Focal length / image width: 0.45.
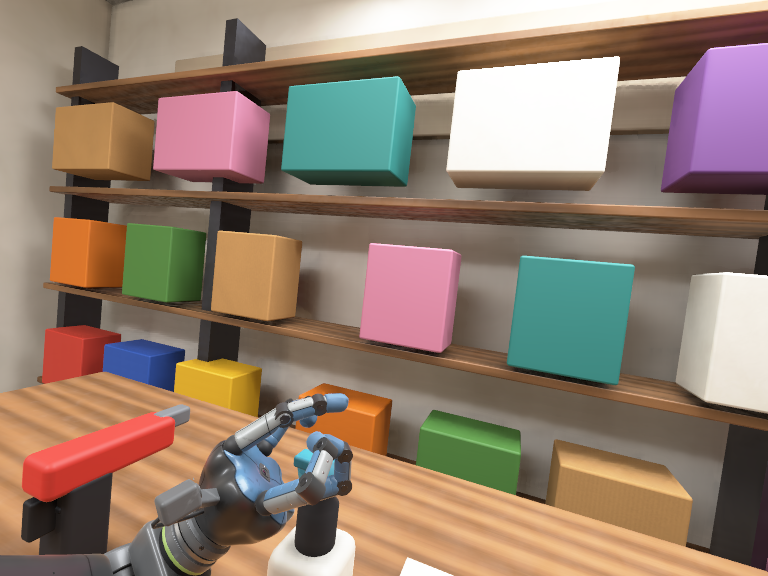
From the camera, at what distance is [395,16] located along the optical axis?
1.550 m

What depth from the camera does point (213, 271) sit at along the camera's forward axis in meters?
1.528

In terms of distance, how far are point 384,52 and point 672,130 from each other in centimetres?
90.4

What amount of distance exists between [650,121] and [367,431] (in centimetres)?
140.0

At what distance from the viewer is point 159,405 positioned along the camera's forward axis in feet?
3.221

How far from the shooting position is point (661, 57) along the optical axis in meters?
1.060

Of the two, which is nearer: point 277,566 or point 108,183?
point 277,566

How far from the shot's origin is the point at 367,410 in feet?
3.961

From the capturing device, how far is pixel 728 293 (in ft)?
2.803

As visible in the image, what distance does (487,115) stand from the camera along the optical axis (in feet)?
3.396

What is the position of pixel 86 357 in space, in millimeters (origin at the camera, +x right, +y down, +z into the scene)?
(-1427, 333, 1718)

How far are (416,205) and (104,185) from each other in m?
1.879

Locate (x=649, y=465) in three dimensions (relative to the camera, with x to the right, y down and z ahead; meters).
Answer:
(0.765, 0.512, 1.032)

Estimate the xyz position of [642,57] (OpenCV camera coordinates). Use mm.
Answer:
(772, -688, 1069)

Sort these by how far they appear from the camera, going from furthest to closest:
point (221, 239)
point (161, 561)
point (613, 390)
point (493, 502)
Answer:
point (221, 239), point (613, 390), point (493, 502), point (161, 561)

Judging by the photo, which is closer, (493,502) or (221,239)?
(493,502)

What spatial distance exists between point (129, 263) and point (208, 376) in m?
0.644

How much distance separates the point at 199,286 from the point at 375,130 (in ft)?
3.550

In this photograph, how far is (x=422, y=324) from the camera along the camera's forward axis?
1.117 metres

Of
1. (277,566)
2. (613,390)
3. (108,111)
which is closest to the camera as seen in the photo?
(277,566)

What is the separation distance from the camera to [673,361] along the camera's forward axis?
47.76 inches

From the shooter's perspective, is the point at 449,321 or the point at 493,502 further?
the point at 449,321

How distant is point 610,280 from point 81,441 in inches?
44.03
